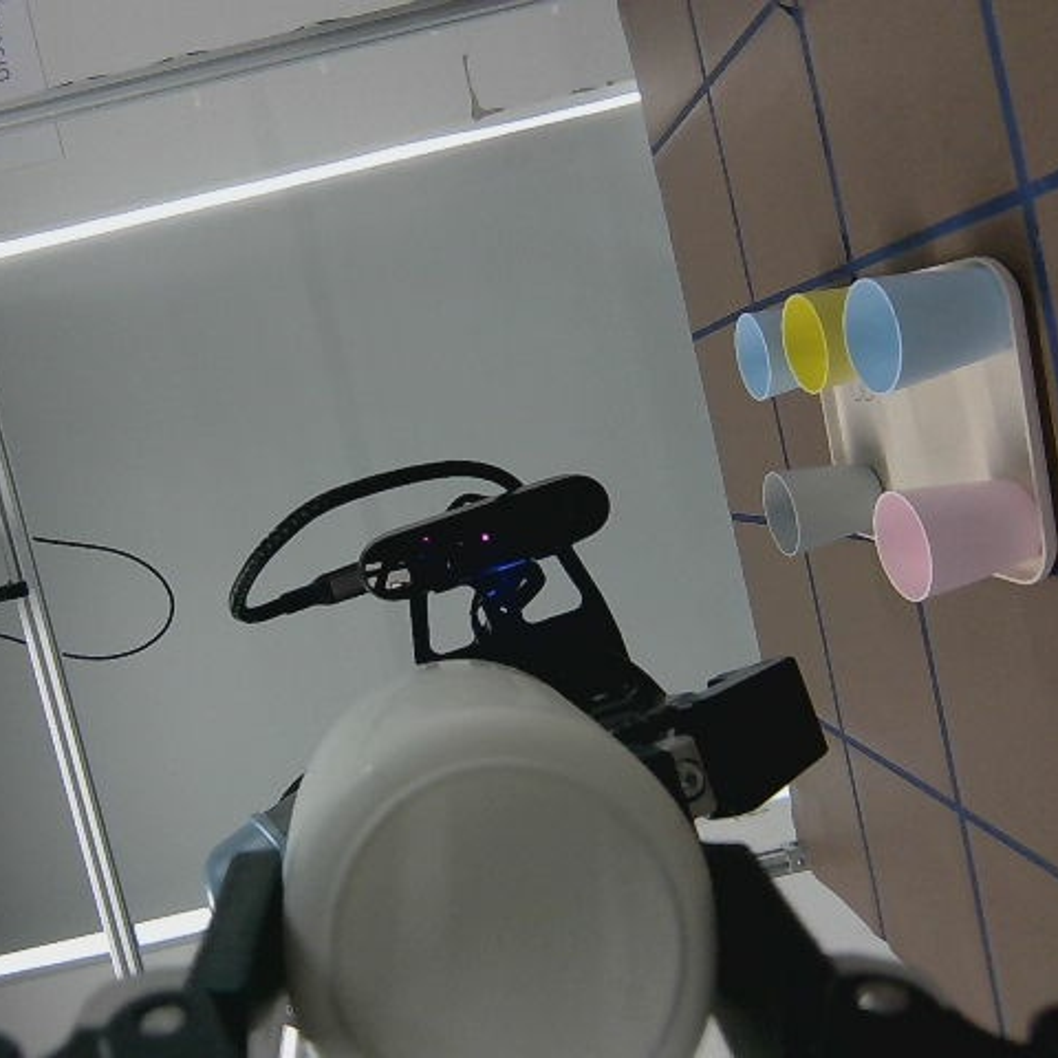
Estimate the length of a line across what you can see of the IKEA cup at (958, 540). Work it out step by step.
True size ≈ 6.5 cm
Endpoints: (952, 486), (964, 585)
Size in the image = √((964 − 952)² + (585 − 486)²) = 100 px
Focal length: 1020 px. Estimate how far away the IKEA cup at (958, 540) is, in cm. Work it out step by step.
Distance from the camera = focal length × true size ÷ size in the image = 1020 × 6.5 ÷ 100 = 66.3 cm
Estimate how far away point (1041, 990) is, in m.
0.823
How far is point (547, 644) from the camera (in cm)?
31.3
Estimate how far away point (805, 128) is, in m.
0.873
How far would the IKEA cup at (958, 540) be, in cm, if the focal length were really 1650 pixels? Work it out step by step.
Distance from the camera = focal length × true size ÷ size in the image = 1650 × 6.5 ÷ 100 = 107.2 cm
